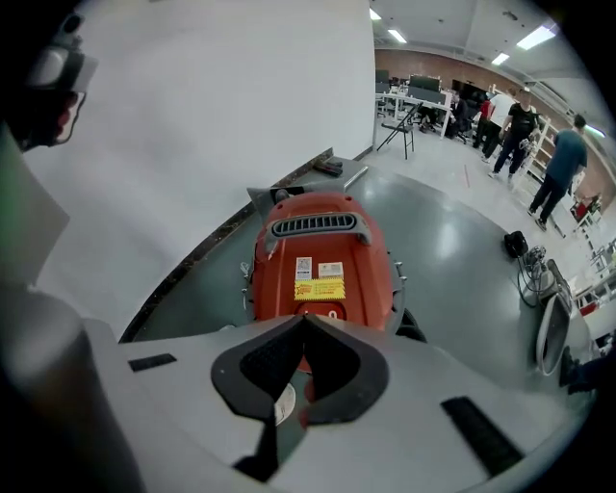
1. Need to know if the spot at (425,230) is further from the camera than the spot at (319,268). Format: JSON
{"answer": true}
2. how far behind the round red plastic vacuum cleaner seen at (322,253), depth-wise, is the spot at (279,161) (mm)? Format: JSON
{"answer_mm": 730}
3. I'd like the distance from the camera to the spot at (291,265). In mm, please. Format: JSON
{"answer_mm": 195}
